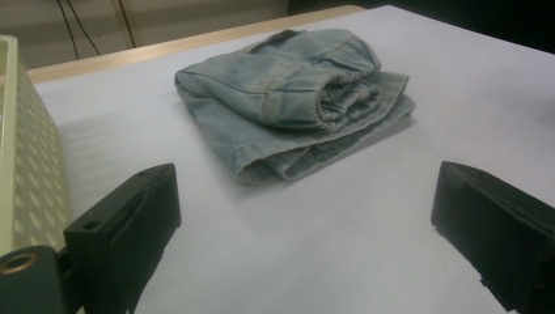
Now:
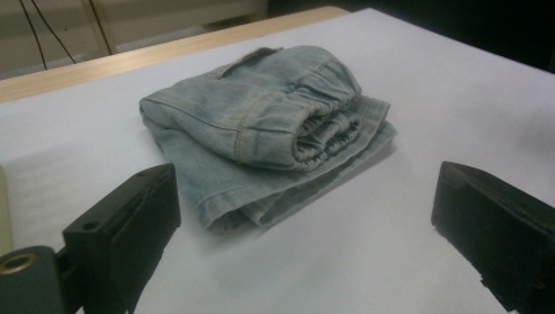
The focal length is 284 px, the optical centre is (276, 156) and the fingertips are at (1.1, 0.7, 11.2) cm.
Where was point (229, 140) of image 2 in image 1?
[258, 102]
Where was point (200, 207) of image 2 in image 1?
[232, 156]
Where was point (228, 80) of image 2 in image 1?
[256, 54]
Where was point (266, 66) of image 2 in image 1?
[290, 45]
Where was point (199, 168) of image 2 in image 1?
[230, 128]
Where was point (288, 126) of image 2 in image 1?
[313, 86]
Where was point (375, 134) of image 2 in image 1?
[393, 105]
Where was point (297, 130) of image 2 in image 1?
[321, 90]
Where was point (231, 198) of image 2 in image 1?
[259, 148]
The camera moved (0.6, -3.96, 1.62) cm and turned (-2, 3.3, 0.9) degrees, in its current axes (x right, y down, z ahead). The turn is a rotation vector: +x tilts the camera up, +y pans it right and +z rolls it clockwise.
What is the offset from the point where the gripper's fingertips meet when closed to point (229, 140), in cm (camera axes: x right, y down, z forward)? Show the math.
Same point in image 1: (258, 102)
Lens distortion: small
Corrected for the turn = (258, 102) rotated by (2, -3.3, -0.9) degrees = (240, 92)
Shift in y = 92 - 140 = -48 px
Pixels from centre = 92 - 156 = -64 px
Depth = (focal length * move down - pixels from centre * move ahead) / shift = (284 * (-3.96) - (-64) * 1.62) / (-48) = (-1124.64 - (-103.68)) / (-48) = -1020.96 / (-48) = 21.3 cm
Right of the camera = (x - centre x) * depth / focal length = (229 - 276) * 21.3 / 284 = -3.5 cm
Down from the camera = (y - centre y) * depth / focal length = (140 - 156) * 21.3 / 284 = -1.2 cm
Offset = (right, down, depth) - fingertips = (-3.5, -1.2, 21.3) - (1.1, 0.7, 11.2) = (-4.6, -1.9, 10.1) cm
Is that point where the fingertips would close? no
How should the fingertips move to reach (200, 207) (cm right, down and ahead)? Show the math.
Same point in image 1: (232, 156)
Lens distortion: small
Corrected for the turn = (232, 156) rotated by (2, -3.3, -0.9) degrees = (215, 147)
Shift in y = 147 - 207 = -60 px
Pixels from centre = 147 - 156 = -9 px
Depth = (focal length * move down - pixels from centre * move ahead) / shift = (284 * (-3.96) - (-9) * 1.62) / (-60) = (-1124.64 - (-14.58)) / (-60) = -1110.06 / (-60) = 18.5 cm
Right of the camera = (x - centre x) * depth / focal length = (200 - 276) * 18.5 / 284 = -5.0 cm
Down from the camera = (y - centre y) * depth / focal length = (207 - 156) * 18.5 / 284 = 3.3 cm
Offset = (right, down, depth) - fingertips = (-5.0, 3.3, 18.5) - (1.1, 0.7, 11.2) = (-6.1, 2.6, 7.3) cm
Is that point where the fingertips would close? no
